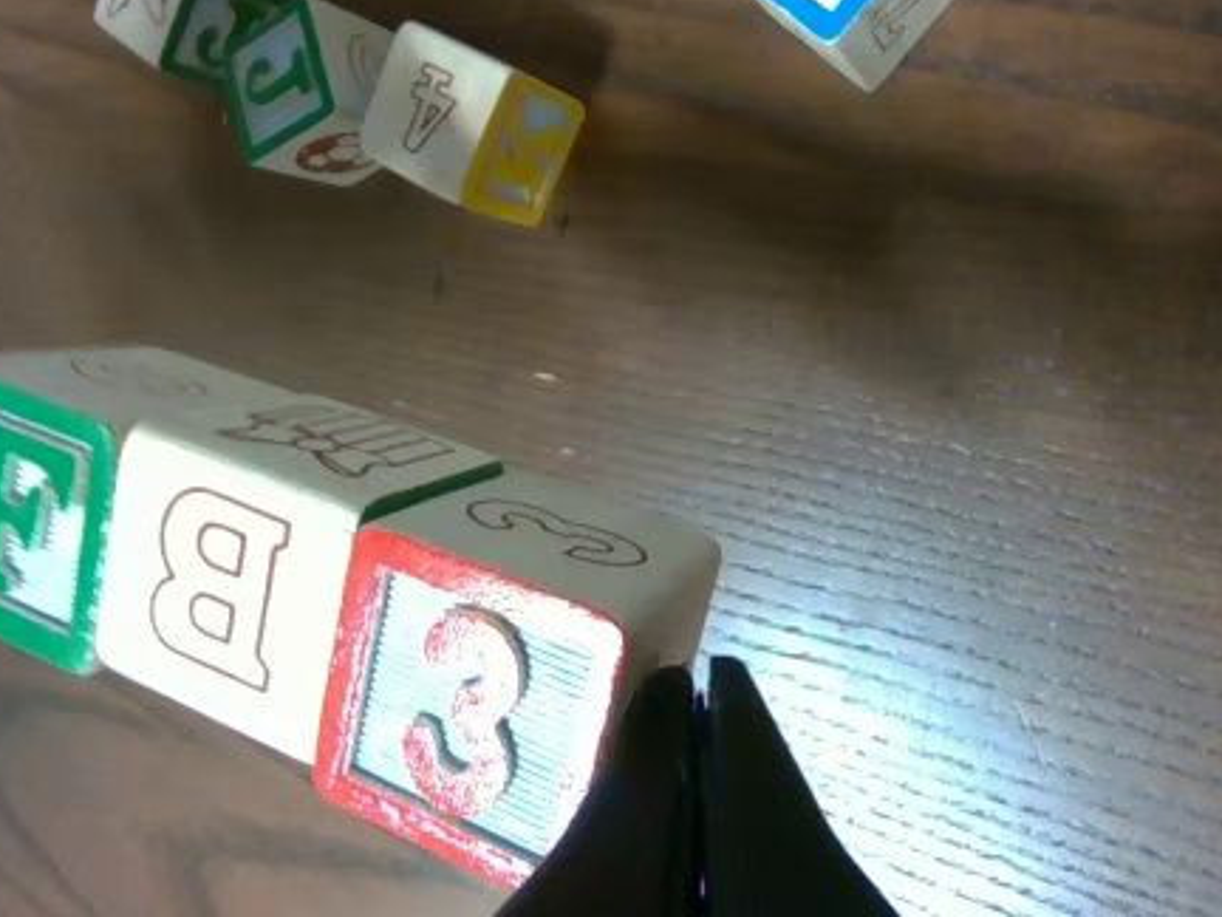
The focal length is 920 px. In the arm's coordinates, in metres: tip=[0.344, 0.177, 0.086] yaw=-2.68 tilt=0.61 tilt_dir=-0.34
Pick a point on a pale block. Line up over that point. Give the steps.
Pale block: at (250, 493)
Where the gripper would land: (883, 582)
Gap right in the picture ≈ -0.043 m
Gap up in the picture ≈ 0.025 m
Picture right, in the arm's axes = (cos(yaw), sin(yaw)) = (cos(-2.68), sin(-2.68)) = (-0.895, -0.445)
Picture up, in the arm's axes = (-sin(yaw), cos(yaw)) = (0.445, -0.895)
Move = gap right * picture right + gap up * picture up = -0.043 * (-0.895, -0.445) + 0.025 * (0.445, -0.895) = (0.050, -0.003) m
New position = tip + move = (0.344, 0.177) + (0.050, -0.003) = (0.394, 0.174) m
Distance to move = sqrt(0.050^2 + (-0.003)^2) = 0.050 m
Lined up before moving (within 0.02 m)? 0.050 >= 0.02, so no
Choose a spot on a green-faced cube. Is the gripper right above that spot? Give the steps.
Green-faced cube: at (32, 411)
Where the gripper would land: (883, 582)
Gap right in the picture ≈ -0.074 m
Gap up in the picture ≈ 0.032 m
Picture right, in the arm's axes = (cos(yaw), sin(yaw)) = (cos(-2.68), sin(-2.68)) = (-0.895, -0.445)
Picture up, in the arm's axes = (-sin(yaw), cos(yaw)) = (0.445, -0.895)
Move = gap right * picture right + gap up * picture up = -0.074 * (-0.895, -0.445) + 0.032 * (0.445, -0.895) = (0.080, 0.004) m
New position = tip + move = (0.344, 0.177) + (0.080, 0.004) = (0.424, 0.181) m
Distance to move = sqrt(0.080^2 + 0.004^2) = 0.080 m
Lined up (within 0.02 m)? 0.080 >= 0.02, so no
